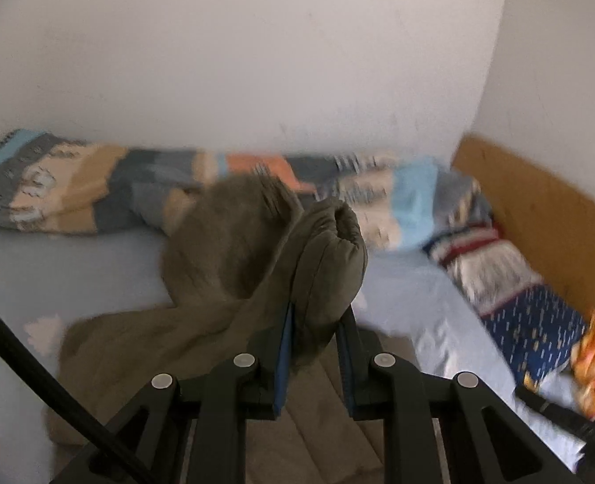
i need the depth for the point at x=295, y=202
I need it in cm. Format: JSON
Answer: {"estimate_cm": 50.6}
what is distance of the point at x=183, y=199 to the camera
I need it in cm. Format: JSON
Answer: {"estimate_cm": 53.6}
Which has the larger depth value, the point at x=487, y=325 or the point at x=229, y=76? Format: JSON
Answer: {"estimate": "point at x=229, y=76"}
